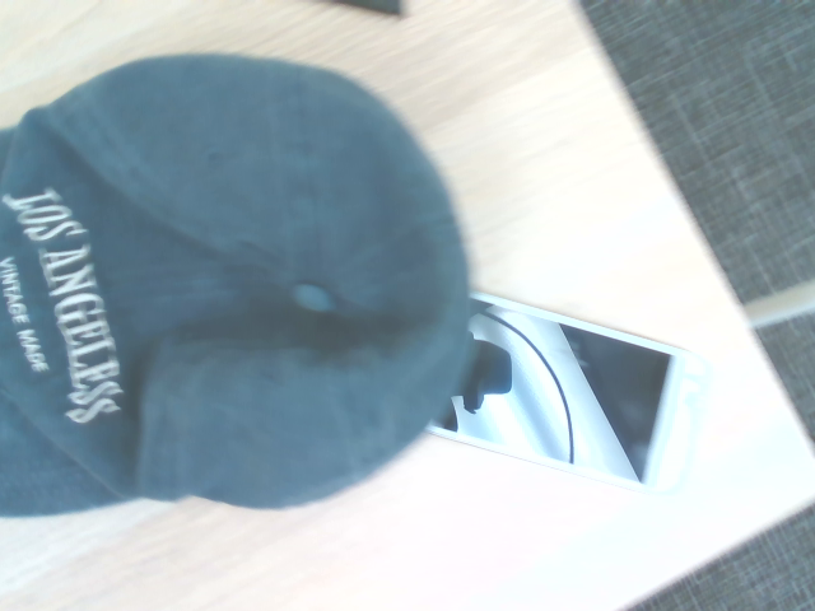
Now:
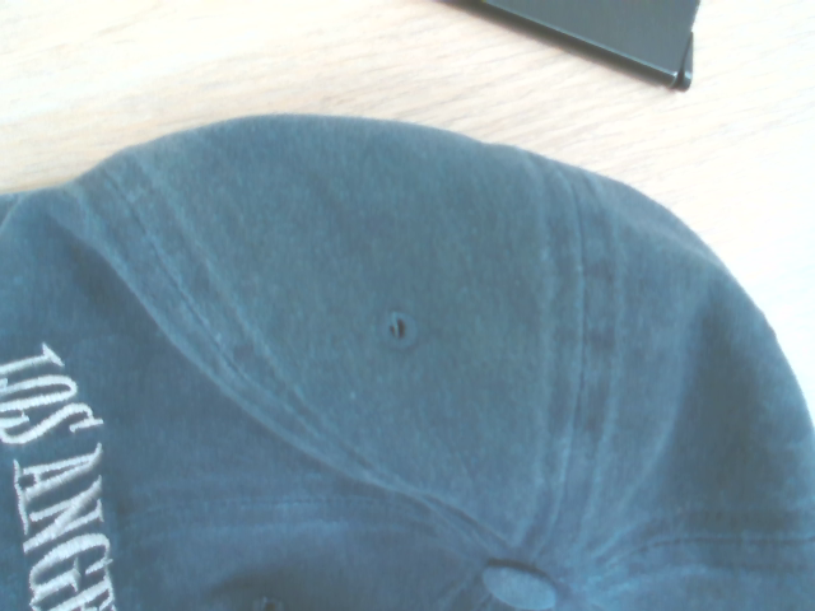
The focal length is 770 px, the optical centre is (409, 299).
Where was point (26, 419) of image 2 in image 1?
[43, 228]
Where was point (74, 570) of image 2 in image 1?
[81, 311]
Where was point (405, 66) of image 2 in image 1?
[237, 24]
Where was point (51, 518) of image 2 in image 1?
[63, 281]
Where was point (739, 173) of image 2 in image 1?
[450, 61]
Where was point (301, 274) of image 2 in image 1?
[159, 133]
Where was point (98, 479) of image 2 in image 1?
[88, 264]
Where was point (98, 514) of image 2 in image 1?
[91, 283]
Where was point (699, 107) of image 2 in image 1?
[422, 25]
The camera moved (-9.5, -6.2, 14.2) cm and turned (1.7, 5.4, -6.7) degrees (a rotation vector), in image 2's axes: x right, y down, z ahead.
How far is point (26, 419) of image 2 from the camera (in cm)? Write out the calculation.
Match in image 1: (43, 228)
Lens distortion: small
Without the rotation = (43, 228) rotated by (-1.7, -5.4, 6.7) degrees = (-39, 199)
Parallax in y = 199 − 419 = -220 px
Pixels from centre = 199 − 299 = -100 px
Depth = (focal length × move down − pixels from centre × move ahead) ÷ parallax = (770 × (-6.2) − (-100) × 14.2) ÷ (-220) = (-4774 − (-1420)) ÷ (-220) = -3354 ÷ (-220) = 15.2 cm
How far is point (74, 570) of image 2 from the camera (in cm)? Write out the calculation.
Match in image 1: (81, 311)
Lens distortion: small
Without the rotation = (81, 311) rotated by (-1.7, -5.4, 6.7) degrees = (-9, 290)
Parallax in y = 290 − 570 = -280 px
Pixels from centre = 290 − 299 = -9 px
Depth = (focal length × move down − pixels from centre × move ahead) ÷ parallax = (770 × (-6.2) − (-9) × 14.2) ÷ (-280) = (-4774 − (-127.8)) ÷ (-280) = -4646.2 ÷ (-280) = 16.6 cm
